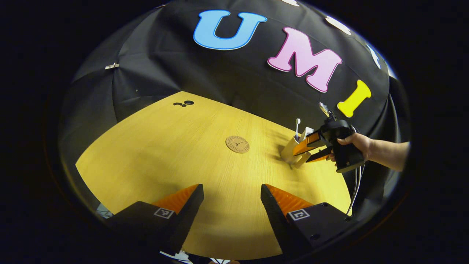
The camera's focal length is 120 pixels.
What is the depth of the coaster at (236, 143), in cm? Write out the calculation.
Physical size ≈ 9.1 cm
Edge pixels: (225, 140), (249, 148)
Apparent size = √((249 - 225)² + (148 - 140)²) = 25 px
Distance = focal length · physical size / apparent size = 120 · 9.1 / 25 = 43.7 cm
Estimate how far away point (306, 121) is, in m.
0.606
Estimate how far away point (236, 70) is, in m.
0.494
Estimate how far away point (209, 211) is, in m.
0.193
